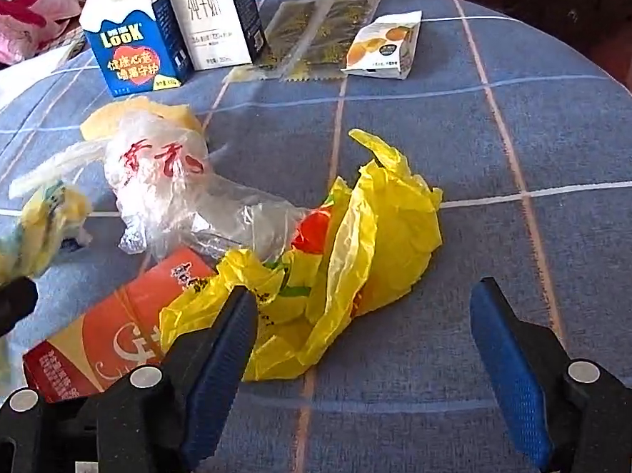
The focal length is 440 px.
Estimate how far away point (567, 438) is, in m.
0.060
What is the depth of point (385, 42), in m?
0.279
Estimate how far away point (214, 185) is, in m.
0.186
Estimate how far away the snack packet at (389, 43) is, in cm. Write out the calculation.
Real span ≈ 4.3 cm
Endpoints: (353, 39), (416, 46)
Span in pixels = √((416 − 353)² + (46 − 39)²) = 63 px
Distance = focal length × real span ÷ span in pixels = 440 × 4.3 ÷ 63 = 30.0 cm
